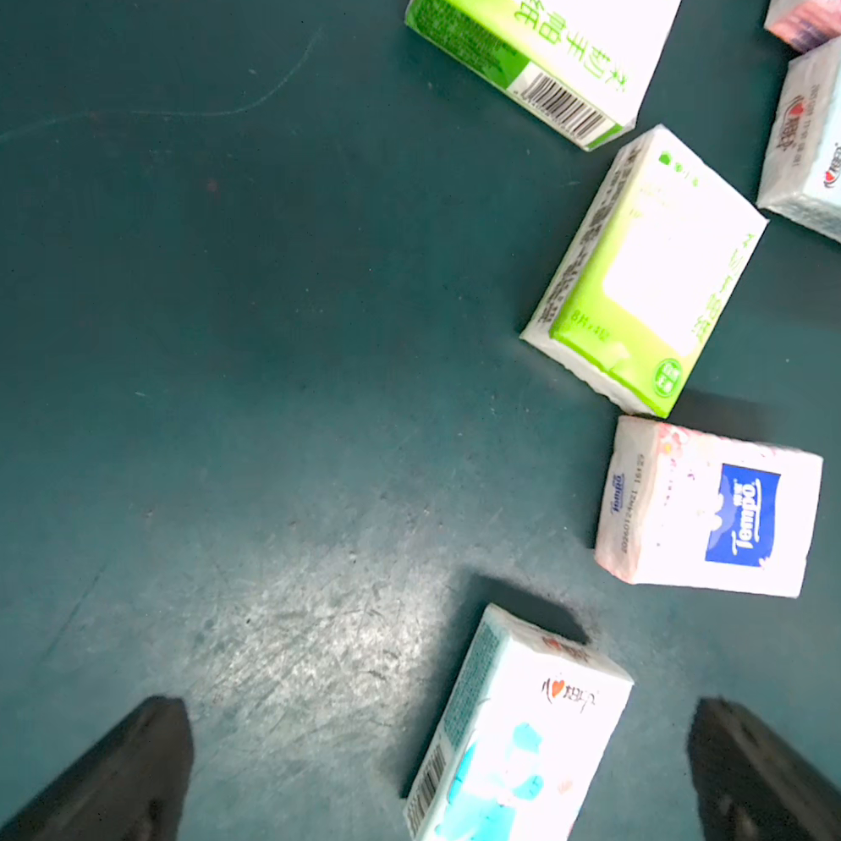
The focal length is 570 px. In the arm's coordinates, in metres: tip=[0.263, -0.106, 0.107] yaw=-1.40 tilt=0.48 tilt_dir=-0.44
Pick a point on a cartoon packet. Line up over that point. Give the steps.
Cartoon packet: pixel (519, 748)
Where the gripper would land: (360, 554)
Error right in the picture ≈ 0.047 m
Error up in the picture ≈ -0.056 m
Picture right, in the arm's axes = (cos(yaw), sin(yaw)) = (cos(-1.40), sin(-1.40)) = (0.170, -0.985)
Picture up, in the arm's axes = (-sin(yaw), cos(yaw)) = (0.985, 0.170)
Move = error right × picture right + error up × picture up = 0.047 × (0.170, -0.985) + (-0.056) × (0.985, 0.170) = (-0.047, -0.056) m
New position = tip + move = (0.263, -0.106) + (-0.047, -0.056) = (0.216, -0.162) m
Length of the move = √((-0.047)² + (-0.056)²) = 0.073 m
Lined up before moving (within 0.02 m)? 0.073 ≥ 0.02, so no
